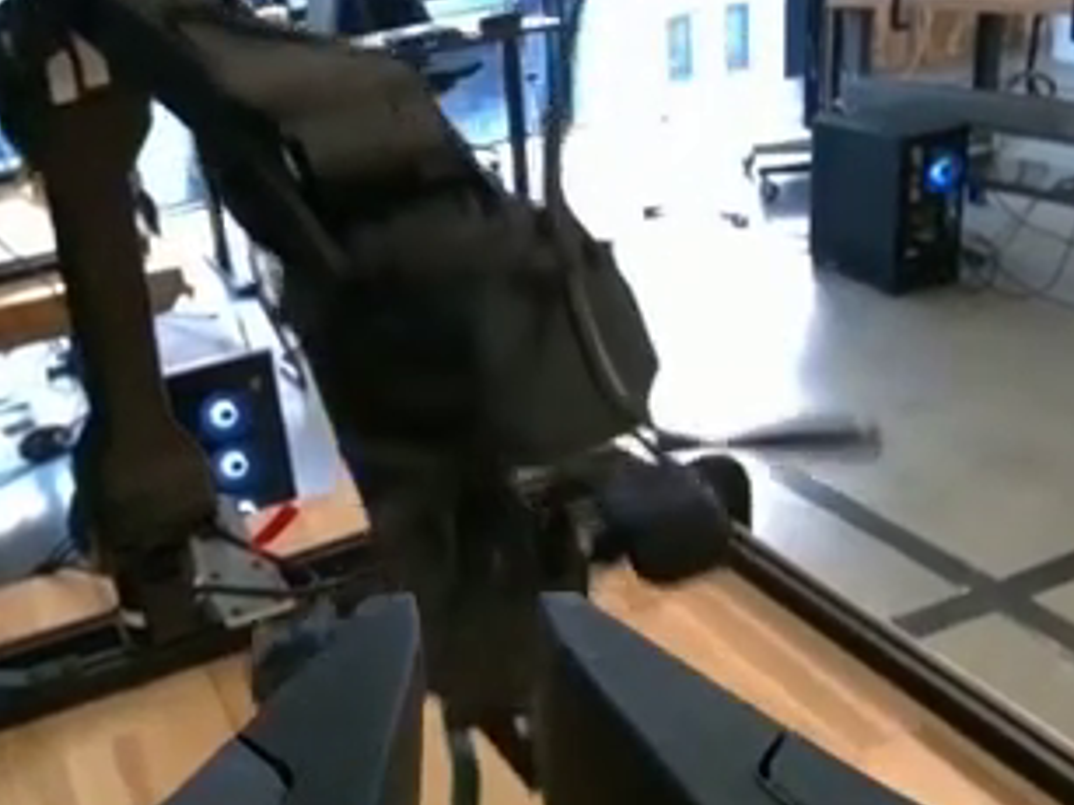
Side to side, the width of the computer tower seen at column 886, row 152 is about 43 centimetres.
